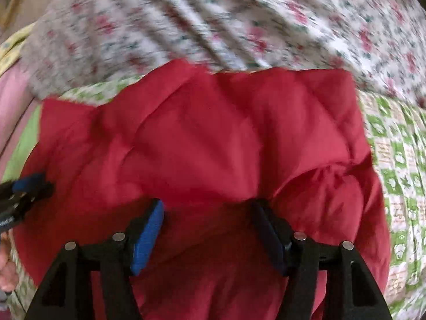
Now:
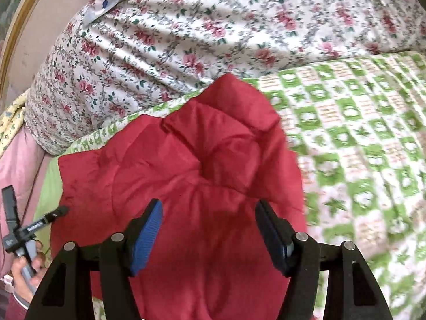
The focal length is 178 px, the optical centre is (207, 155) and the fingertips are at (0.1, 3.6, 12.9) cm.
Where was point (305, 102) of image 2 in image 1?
[367, 132]
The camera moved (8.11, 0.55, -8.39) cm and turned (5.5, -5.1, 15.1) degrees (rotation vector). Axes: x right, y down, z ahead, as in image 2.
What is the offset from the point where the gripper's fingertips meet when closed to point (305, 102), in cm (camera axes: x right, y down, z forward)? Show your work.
Same point in image 1: (367, 132)
Lens distortion: too large to triangulate
Estimated depth ~ 25.6 cm
Right of the camera ~ 16.6 cm
Down from the camera ~ -8.9 cm
From the fingertips = (right, down, depth) - fingertips = (16.6, -8.9, 25.6) - (0.1, 3.6, 12.9) = (16.5, -12.5, 12.7) cm
Would closing now pinch that exact spot? no
